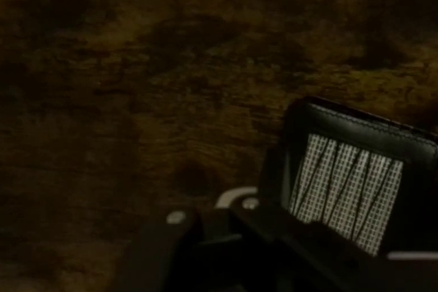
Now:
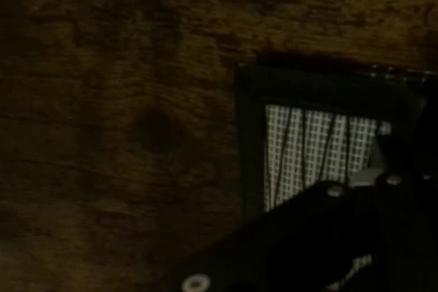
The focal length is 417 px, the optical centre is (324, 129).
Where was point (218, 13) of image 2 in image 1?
[253, 90]
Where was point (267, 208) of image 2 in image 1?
hidden
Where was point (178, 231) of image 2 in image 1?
hidden
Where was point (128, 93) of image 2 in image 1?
[173, 149]
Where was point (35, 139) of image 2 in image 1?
[82, 188]
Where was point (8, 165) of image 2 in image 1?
[52, 211]
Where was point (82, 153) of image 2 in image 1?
[125, 198]
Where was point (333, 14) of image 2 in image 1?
[340, 92]
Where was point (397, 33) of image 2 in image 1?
[386, 106]
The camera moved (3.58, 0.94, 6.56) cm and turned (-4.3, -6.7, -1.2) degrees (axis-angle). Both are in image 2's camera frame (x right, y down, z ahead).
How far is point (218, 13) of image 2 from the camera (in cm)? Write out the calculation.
Same point in image 1: (253, 90)
Lens distortion: small
Corrected for the turn = (253, 90) rotated by (4.3, 6.7, 1.2) degrees = (303, 58)
Disparity in x = 303 - 218 = 85 px
Pixels from centre = 303 - 324 = -21 px
Depth = (focal length * move right - pixels from centre * move ahead) / disparity = (417 * 3.58 - (-21) * 6.56) / 85 = (1492.86 - (-137.76)) / 85 = 1630.62 / 85 = 19.2 cm
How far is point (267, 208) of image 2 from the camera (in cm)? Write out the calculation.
Same point in image 1: hidden, so can't triangulate
Depth by eye ~ 22.0 cm
